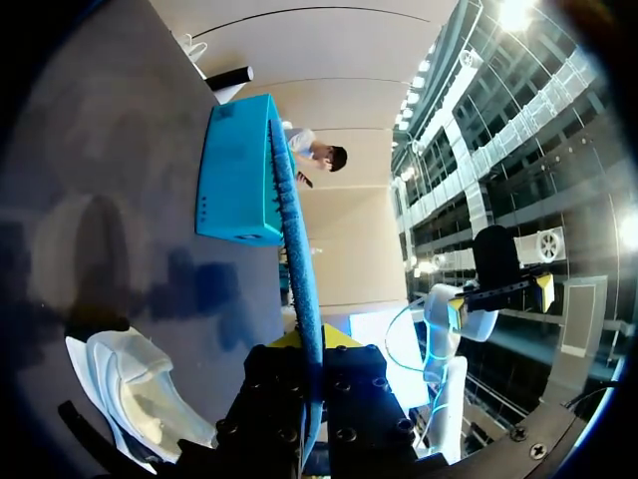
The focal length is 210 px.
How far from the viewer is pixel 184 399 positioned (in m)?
0.223

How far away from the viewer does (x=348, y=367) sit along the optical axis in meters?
0.064

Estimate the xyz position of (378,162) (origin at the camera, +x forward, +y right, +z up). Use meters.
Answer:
(2.471, 0.779, 1.045)

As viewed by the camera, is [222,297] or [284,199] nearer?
[284,199]

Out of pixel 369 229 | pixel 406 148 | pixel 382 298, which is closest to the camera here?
pixel 382 298

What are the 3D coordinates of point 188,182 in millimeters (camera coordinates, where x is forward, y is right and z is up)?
(322, -234, 113)

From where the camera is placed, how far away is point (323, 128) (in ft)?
7.116

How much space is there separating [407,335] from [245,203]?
6.611 ft

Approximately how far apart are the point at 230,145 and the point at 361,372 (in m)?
0.420

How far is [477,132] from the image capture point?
10.350ft

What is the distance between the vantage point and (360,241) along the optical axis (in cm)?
251.8

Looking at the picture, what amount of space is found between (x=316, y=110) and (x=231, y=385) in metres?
2.279

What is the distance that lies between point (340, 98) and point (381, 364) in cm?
219.0

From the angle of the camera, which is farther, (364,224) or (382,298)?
(364,224)

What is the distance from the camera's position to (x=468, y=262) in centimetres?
404.6

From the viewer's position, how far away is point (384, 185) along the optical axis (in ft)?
8.979

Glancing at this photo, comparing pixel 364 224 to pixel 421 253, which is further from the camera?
pixel 421 253

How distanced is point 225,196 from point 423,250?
21.266 ft

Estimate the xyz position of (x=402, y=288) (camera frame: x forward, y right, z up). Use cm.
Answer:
(231.5, 100.5, -52.8)

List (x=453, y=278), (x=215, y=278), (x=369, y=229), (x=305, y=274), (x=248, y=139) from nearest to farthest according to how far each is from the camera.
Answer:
(x=305, y=274), (x=248, y=139), (x=215, y=278), (x=369, y=229), (x=453, y=278)

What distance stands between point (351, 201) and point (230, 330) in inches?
97.36

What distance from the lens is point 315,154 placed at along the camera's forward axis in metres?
1.628

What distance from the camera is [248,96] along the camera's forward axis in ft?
5.207
